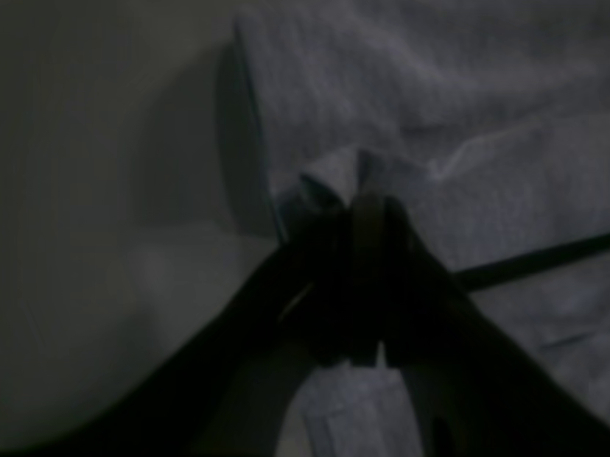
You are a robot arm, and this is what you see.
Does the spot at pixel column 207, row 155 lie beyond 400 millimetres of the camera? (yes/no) No.
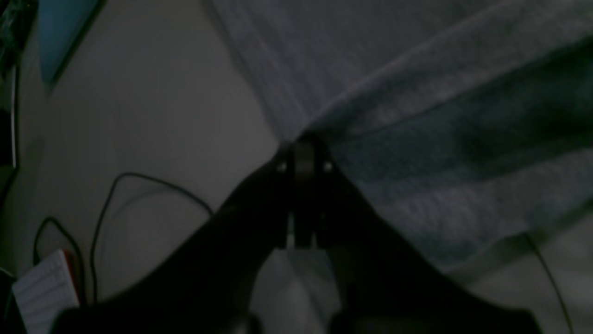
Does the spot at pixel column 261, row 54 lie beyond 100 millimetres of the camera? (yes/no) Yes.
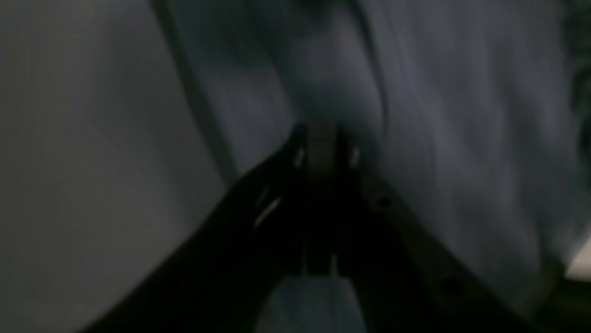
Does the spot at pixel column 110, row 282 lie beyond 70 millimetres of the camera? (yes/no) Yes.
